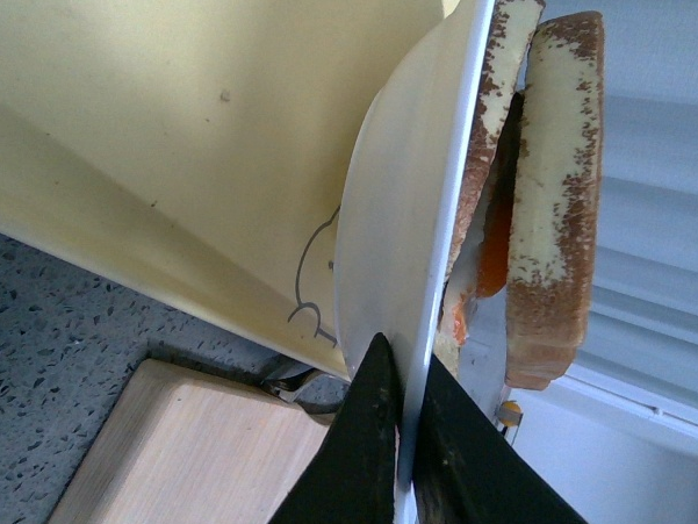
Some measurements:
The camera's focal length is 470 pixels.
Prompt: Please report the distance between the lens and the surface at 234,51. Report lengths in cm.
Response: 12.1

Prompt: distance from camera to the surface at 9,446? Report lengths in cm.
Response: 9.9

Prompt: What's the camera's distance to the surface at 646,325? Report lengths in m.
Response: 0.714

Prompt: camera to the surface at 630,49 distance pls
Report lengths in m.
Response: 0.314

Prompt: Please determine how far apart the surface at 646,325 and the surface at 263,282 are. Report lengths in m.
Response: 0.751

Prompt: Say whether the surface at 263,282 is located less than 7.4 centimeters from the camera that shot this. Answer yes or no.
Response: no

